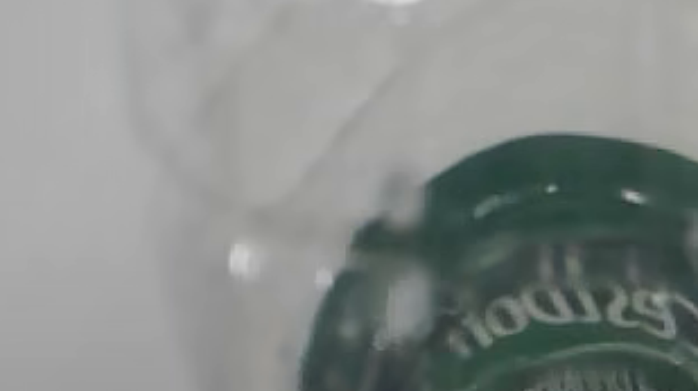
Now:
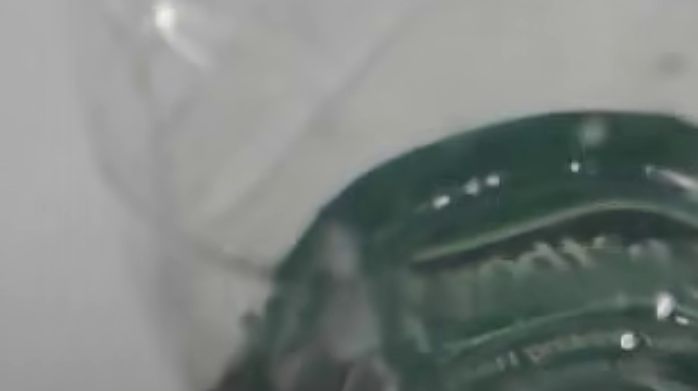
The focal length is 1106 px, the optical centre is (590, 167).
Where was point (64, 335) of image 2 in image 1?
out of view
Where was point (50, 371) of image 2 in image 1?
out of view
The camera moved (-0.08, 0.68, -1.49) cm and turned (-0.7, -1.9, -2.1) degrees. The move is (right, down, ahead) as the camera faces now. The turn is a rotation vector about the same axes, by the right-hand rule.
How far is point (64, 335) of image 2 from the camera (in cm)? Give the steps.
Same point in image 1: out of view, so can't triangulate
Estimated depth ≈ 21.0 cm
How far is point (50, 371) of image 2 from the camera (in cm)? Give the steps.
Same point in image 1: out of view, so can't triangulate
Estimated depth ≈ 20.3 cm
